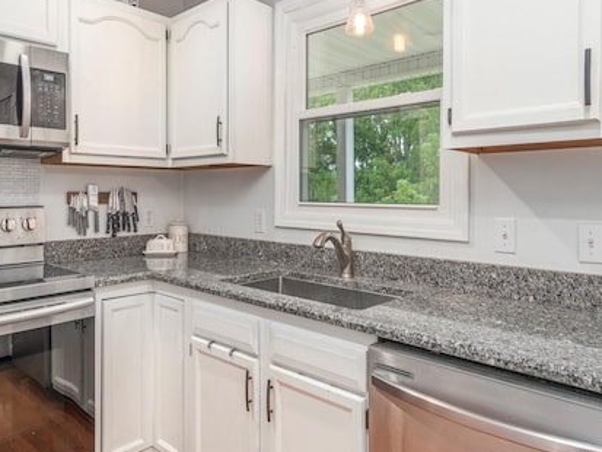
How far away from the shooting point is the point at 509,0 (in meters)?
1.31

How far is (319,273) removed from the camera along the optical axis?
2.12 meters

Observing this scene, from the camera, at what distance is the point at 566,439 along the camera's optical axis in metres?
1.01

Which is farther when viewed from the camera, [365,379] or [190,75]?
[190,75]

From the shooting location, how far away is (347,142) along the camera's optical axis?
2156 mm

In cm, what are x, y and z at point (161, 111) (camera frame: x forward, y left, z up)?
(233, 74, 60)

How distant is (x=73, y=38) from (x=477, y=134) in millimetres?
1725

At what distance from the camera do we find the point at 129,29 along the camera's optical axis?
2.15m

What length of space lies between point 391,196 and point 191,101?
1.09 meters

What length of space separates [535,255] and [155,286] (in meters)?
1.46

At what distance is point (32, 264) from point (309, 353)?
55.9 inches

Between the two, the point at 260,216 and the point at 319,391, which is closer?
the point at 319,391

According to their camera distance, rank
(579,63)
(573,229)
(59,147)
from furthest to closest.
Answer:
(59,147), (573,229), (579,63)

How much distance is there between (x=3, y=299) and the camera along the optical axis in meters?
1.52

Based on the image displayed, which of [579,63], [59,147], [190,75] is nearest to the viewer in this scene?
[579,63]

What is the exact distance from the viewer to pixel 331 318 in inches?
53.7

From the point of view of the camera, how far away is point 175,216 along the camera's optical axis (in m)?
2.79

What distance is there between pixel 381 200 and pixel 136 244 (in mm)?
1403

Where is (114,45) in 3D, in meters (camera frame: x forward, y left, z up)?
(2.09, 0.90, 0.87)

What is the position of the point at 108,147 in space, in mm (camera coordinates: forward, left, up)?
(2107, 919, 372)

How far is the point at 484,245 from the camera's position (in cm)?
171

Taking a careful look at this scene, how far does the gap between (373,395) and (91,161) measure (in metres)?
1.57

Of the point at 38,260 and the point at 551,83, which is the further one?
the point at 38,260
